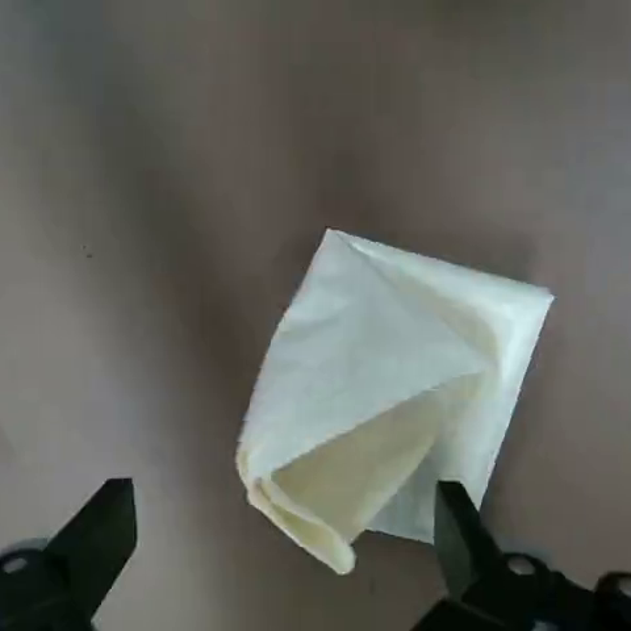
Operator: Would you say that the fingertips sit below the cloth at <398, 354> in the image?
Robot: Yes.
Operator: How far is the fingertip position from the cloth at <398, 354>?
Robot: Approximately 0.240 m.
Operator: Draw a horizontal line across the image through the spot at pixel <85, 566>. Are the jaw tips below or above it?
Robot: Above.
